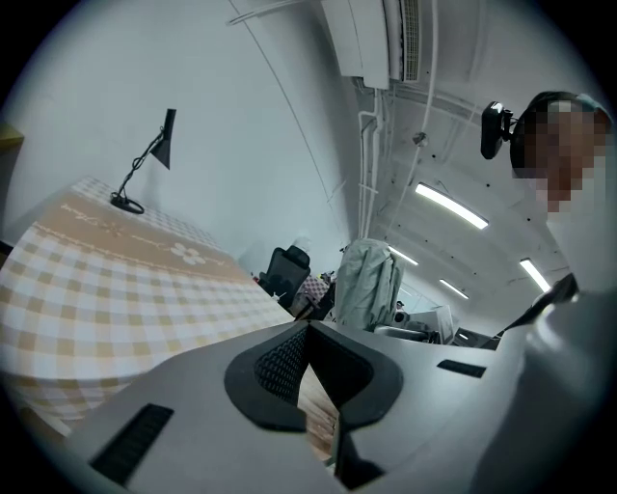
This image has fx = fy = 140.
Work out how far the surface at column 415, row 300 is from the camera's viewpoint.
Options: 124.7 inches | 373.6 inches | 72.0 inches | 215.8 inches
124.7 inches
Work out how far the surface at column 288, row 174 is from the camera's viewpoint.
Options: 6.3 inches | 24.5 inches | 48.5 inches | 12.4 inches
48.5 inches
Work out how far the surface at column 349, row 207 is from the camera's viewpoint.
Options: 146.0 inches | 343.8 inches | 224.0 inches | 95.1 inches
95.1 inches
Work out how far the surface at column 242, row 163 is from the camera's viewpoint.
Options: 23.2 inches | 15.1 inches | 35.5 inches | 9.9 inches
35.5 inches
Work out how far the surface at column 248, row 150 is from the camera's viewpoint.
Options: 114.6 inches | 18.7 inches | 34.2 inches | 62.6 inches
34.2 inches
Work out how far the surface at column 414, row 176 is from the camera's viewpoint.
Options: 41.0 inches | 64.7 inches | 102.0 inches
64.7 inches
